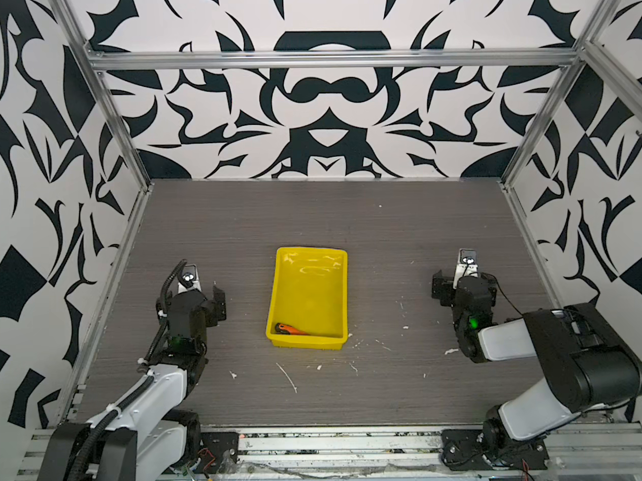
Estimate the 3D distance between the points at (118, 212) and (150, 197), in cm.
12.3
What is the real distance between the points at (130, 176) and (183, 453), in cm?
86.5
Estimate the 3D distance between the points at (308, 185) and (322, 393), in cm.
66.7
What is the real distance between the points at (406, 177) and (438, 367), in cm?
62.8
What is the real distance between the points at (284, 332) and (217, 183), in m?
0.582
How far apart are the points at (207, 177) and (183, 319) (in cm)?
70.7
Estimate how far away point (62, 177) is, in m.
0.885
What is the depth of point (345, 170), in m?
1.261
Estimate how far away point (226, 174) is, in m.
1.265
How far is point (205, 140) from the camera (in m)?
1.154
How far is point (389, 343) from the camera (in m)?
0.903
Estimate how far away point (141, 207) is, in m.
1.232
